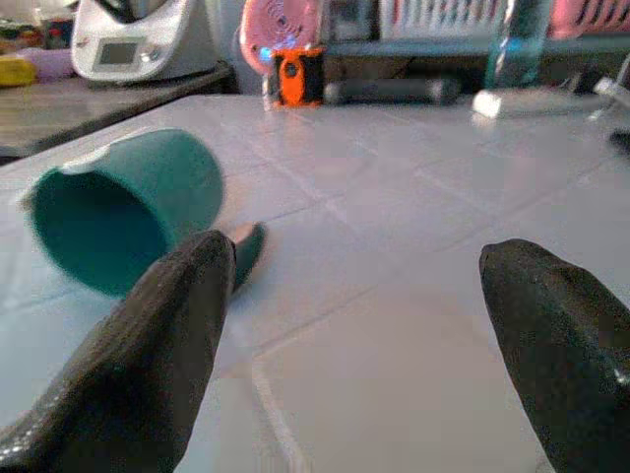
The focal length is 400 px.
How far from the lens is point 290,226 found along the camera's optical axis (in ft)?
0.965

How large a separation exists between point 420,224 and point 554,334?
0.735ft

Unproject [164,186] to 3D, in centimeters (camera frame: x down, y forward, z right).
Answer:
(-2.2, 20.1, -7.5)

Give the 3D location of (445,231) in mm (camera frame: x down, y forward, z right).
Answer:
(0, 281, 94)

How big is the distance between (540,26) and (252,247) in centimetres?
56.4

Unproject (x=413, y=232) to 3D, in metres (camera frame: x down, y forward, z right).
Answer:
(0.001, 0.281, 0.071)

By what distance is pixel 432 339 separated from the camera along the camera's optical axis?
19.2cm

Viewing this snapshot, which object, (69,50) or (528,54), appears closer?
(528,54)

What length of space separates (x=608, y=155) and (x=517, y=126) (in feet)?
0.380

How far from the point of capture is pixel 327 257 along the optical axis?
0.842ft

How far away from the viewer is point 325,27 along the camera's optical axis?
2.185 feet

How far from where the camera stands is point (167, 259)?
0.080 m

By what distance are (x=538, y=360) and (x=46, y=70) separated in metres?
1.249

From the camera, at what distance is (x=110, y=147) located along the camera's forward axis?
0.673 ft

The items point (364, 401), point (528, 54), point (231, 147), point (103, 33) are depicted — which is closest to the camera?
point (364, 401)

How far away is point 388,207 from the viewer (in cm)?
31.5

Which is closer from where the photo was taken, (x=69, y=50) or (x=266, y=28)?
(x=266, y=28)

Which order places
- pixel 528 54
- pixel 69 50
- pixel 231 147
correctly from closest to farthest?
pixel 231 147
pixel 528 54
pixel 69 50

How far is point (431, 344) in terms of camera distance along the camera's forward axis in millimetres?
190

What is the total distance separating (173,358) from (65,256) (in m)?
0.185

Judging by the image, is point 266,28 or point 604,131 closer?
point 604,131

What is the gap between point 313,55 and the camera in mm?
605

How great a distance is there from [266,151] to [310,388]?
1.049 feet
